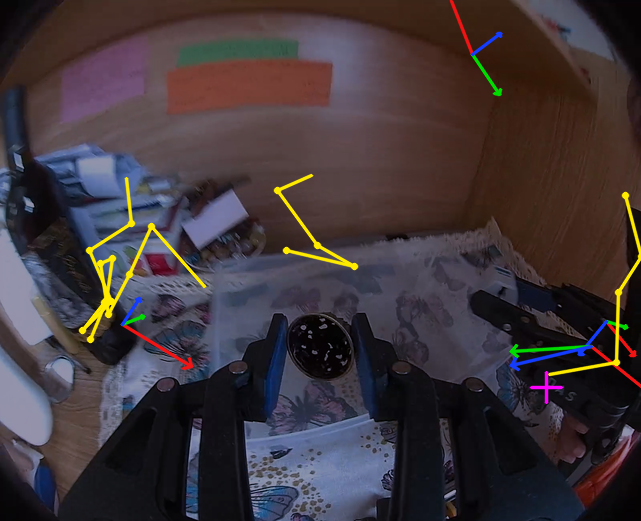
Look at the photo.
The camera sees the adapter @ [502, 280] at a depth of 15.4 cm.
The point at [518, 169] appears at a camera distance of 29.9 cm.
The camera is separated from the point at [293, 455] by 14.6 cm.
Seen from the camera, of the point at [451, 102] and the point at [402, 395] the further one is the point at [451, 102].
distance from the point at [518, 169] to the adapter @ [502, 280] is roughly 29.6 cm
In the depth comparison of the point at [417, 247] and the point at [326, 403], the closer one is the point at [326, 403].
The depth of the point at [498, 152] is 33.0 cm.
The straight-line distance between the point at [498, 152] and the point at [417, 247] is 25.0 cm.
